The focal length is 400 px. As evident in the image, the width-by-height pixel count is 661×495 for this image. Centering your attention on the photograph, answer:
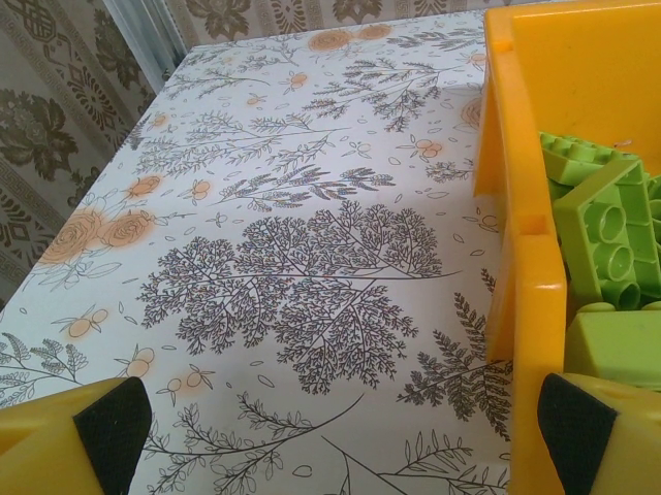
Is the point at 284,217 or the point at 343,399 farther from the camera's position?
the point at 284,217

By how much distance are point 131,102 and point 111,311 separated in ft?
0.96

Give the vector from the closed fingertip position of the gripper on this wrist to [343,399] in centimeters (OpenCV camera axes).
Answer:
(0.2, 2.6, 6.6)

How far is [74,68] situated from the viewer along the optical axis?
1.147 ft

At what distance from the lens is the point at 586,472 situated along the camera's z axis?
7.7 centimetres

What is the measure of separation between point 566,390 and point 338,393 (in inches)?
3.77

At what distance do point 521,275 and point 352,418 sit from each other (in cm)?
9.2

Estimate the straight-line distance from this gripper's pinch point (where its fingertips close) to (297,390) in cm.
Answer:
7.7

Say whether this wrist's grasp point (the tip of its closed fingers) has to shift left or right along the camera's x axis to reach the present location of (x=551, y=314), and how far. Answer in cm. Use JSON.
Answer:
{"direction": "right", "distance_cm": 4.8}

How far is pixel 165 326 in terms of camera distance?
197 mm

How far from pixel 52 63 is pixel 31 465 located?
375 mm

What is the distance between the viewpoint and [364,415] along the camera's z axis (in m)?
0.15

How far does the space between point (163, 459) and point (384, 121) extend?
0.23 m

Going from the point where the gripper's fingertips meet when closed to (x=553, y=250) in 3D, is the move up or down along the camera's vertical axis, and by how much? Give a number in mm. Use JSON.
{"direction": "up", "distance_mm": 34}

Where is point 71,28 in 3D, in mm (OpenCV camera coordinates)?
(-228, -191, 346)

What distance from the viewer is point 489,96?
170 mm

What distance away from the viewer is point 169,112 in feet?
1.09

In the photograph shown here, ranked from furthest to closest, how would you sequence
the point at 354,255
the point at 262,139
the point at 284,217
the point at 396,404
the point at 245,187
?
the point at 262,139 → the point at 245,187 → the point at 284,217 → the point at 354,255 → the point at 396,404

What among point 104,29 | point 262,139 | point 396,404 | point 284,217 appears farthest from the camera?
point 104,29

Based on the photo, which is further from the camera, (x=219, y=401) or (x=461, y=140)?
(x=461, y=140)

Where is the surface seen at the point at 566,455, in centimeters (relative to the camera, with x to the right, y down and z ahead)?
(4.9, 4.3, 8.3)

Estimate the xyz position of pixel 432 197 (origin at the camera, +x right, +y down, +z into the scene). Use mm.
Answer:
(53, -28, 219)

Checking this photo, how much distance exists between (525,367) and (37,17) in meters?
0.42

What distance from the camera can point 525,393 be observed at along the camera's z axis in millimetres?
100

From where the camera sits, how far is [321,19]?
0.41m

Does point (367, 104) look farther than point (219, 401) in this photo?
Yes

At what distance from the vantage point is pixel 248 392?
168mm
